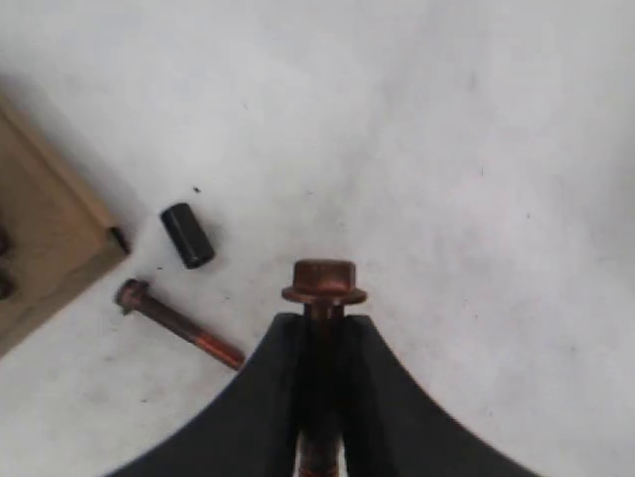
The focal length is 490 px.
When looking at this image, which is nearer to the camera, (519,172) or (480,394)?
(480,394)

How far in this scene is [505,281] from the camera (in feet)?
0.963

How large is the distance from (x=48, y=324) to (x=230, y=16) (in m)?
0.210

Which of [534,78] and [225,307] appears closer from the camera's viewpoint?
[225,307]

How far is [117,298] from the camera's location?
0.844ft

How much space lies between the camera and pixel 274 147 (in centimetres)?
29.7

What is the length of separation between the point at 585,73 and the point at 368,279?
0.677 ft

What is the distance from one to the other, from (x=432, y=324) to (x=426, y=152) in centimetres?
10.5

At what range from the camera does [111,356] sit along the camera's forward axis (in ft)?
0.858

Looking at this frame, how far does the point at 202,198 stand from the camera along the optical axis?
0.935 feet

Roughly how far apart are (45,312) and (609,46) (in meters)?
0.386

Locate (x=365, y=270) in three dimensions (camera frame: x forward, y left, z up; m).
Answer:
(0.286, -0.028, -0.018)

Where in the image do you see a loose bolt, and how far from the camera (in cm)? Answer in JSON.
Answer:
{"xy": [179, 323], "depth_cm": 25.9}

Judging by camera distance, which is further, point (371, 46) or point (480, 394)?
point (371, 46)

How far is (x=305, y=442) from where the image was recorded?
11.1cm

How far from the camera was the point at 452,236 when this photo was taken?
0.296m

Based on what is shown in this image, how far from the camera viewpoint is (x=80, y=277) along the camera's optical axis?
24.8 centimetres

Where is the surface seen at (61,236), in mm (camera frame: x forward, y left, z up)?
(269, 138, 1)
